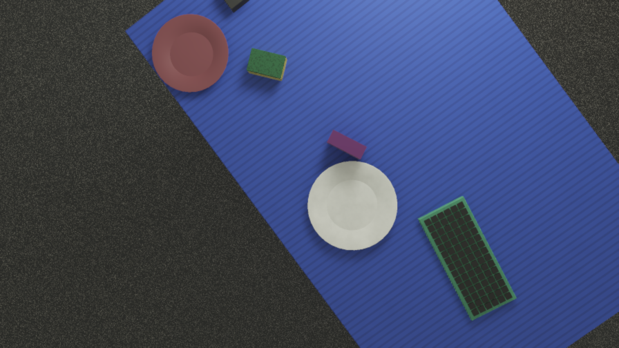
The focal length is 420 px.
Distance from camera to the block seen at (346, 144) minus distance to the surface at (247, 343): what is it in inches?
-37.6 in.

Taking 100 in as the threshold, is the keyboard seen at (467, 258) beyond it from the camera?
Nope.

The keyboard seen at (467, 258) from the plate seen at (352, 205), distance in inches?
12.9 in.

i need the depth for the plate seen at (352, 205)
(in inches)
43.8 in.

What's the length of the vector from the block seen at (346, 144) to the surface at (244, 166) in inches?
11.0 in.

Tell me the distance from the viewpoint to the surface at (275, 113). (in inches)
44.0 in.

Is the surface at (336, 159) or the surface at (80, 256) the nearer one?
The surface at (336, 159).

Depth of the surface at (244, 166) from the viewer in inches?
44.3 in.

